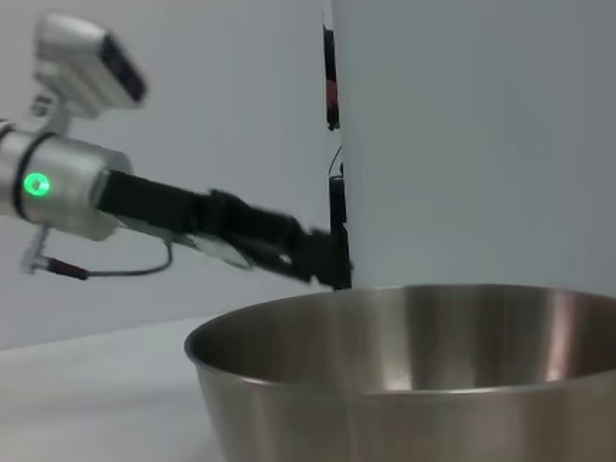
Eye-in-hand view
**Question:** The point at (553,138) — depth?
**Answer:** The camera is 0.759 metres from the point at (553,138).

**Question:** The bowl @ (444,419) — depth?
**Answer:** The camera is 0.295 metres from the bowl @ (444,419).

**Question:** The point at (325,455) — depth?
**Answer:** The camera is 0.316 metres from the point at (325,455).

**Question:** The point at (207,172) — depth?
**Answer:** The camera is 0.937 metres from the point at (207,172).

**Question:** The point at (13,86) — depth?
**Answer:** The camera is 0.820 metres from the point at (13,86).

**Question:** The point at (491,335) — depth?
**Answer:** The camera is 0.478 metres from the point at (491,335).

